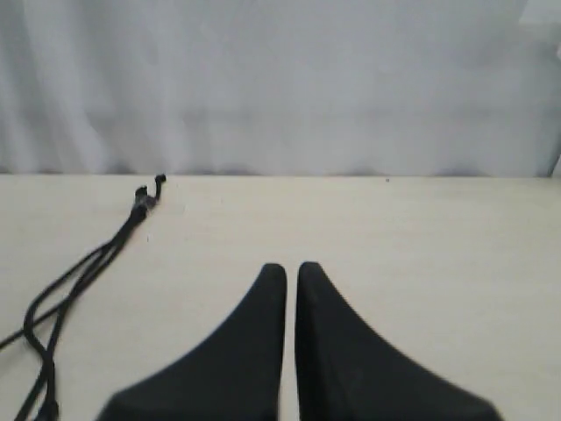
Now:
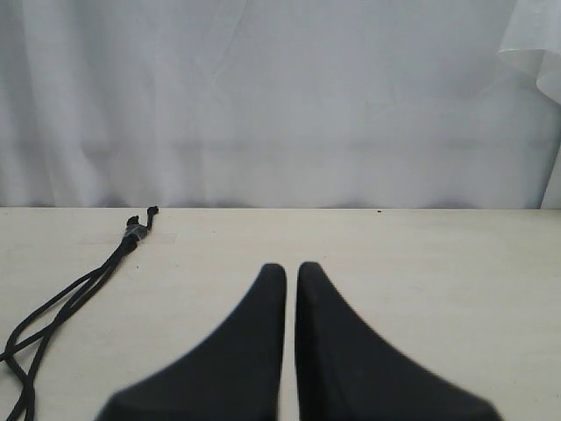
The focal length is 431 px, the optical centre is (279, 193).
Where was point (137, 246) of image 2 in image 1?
[146, 216]
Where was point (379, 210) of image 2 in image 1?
[387, 179]
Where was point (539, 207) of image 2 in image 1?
[550, 175]
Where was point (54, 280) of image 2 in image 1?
[67, 252]
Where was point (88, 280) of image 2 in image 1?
[100, 253]
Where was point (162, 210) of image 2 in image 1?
[170, 178]
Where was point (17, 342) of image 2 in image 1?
[35, 316]
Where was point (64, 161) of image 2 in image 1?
[69, 129]
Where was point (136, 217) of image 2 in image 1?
[144, 188]
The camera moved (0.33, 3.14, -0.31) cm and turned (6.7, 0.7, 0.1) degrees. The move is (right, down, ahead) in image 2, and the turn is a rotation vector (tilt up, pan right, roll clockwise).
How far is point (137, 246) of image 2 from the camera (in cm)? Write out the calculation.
Same point in image 1: (146, 216)
Lens distortion: small
Without the rotation = (146, 216) rotated by (-6.7, -0.7, -0.1) degrees = (138, 268)
Shift in y = 268 - 246 = 22 px
Pixels from centre = 268 - 193 = 75 px
Depth = (focal length * move down - pixels from centre * move ahead) / shift = (431 * 3.14 - 75 * (-0.31)) / 22 = (1353.34 - (-23.25)) / 22 = 1376.59 / 22 = 62.6 cm
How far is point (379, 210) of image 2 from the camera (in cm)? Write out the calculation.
Same point in image 1: (387, 179)
Lens distortion: small
Without the rotation = (387, 179) rotated by (-6.7, -0.7, -0.1) degrees = (382, 229)
Shift in y = 229 - 210 = 19 px
Pixels from centre = 229 - 193 = 36 px
Depth = (focal length * move down - pixels from centre * move ahead) / shift = (431 * 3.14 - 36 * (-0.31)) / 19 = (1353.34 - (-11.16)) / 19 = 1364.5 / 19 = 71.8 cm
